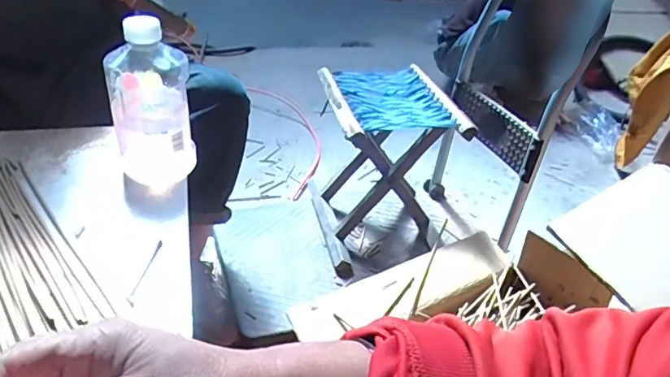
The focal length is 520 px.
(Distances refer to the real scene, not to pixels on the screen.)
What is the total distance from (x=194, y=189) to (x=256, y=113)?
0.817m

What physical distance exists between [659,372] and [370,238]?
86.8 cm

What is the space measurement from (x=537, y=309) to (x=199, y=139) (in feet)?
2.066

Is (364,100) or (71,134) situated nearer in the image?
(71,134)

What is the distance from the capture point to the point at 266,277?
3.234 feet

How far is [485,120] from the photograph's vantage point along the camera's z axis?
1.037 m

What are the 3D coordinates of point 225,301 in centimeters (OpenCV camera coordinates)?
(-20.8, 21.6, 98.2)

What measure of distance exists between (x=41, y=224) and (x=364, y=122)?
55.7 centimetres

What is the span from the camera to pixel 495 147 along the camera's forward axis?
1039 mm

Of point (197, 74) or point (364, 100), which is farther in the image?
point (364, 100)

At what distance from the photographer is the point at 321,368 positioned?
250 millimetres

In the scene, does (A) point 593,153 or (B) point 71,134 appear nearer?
(B) point 71,134

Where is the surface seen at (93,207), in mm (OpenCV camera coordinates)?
(-288, 23, 614)

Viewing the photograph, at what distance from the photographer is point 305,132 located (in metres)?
1.726

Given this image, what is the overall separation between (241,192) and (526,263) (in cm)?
81.7

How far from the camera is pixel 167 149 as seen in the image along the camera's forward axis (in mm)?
652

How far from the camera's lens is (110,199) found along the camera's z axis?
63.3 centimetres

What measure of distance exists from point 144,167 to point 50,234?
0.458 ft

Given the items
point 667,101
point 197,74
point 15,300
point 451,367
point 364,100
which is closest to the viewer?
point 451,367

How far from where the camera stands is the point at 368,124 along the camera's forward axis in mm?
931

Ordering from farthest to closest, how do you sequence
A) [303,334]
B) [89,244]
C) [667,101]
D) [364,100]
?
[667,101] > [364,100] > [303,334] > [89,244]

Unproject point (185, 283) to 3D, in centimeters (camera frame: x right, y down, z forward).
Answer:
(-15.1, 9.6, 52.2)

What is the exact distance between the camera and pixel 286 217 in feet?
3.757
